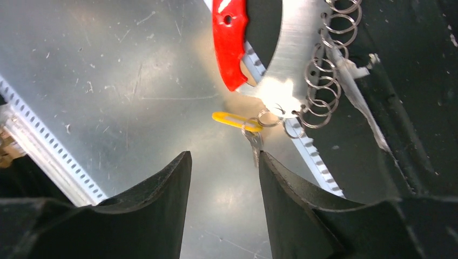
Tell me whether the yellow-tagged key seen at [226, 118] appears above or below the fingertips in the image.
The yellow-tagged key seen at [226, 118] appears above the fingertips in the image.
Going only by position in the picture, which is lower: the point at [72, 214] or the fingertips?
The point at [72, 214] is lower in the picture.
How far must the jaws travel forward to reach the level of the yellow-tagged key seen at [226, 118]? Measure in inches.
About 2.5 in along the axis.
